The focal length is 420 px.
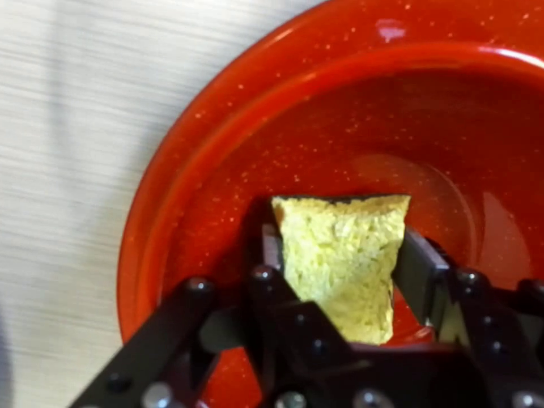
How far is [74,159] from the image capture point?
0.169 meters

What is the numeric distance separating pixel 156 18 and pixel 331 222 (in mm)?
99

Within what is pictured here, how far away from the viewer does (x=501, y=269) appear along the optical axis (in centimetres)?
18.0

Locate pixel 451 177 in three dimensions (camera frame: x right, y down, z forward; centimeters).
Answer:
(7.2, -1.1, 17.0)

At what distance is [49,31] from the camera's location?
0.153 metres

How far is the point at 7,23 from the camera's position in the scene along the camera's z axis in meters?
0.152

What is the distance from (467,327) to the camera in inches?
3.82

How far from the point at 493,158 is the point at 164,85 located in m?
0.127

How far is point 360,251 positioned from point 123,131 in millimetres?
104

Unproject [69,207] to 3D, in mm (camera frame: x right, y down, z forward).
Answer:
(-87, 2, 177)

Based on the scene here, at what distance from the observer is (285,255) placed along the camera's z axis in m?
0.153

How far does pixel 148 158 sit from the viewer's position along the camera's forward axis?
169 millimetres

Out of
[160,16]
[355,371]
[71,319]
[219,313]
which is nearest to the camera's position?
[355,371]

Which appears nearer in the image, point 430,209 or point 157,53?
point 157,53

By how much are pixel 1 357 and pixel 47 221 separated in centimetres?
8.3

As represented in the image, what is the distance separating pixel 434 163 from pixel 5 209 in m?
0.182

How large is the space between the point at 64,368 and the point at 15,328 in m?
0.031

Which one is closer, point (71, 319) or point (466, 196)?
point (466, 196)

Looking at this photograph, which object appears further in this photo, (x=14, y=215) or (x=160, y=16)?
(x=14, y=215)

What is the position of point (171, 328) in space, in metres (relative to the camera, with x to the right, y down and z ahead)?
(-0.024, 0.030, 0.101)

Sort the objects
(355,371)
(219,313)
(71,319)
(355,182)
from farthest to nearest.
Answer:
1. (71,319)
2. (355,182)
3. (219,313)
4. (355,371)

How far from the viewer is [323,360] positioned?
0.283 ft

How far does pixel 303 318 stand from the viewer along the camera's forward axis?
9.9cm
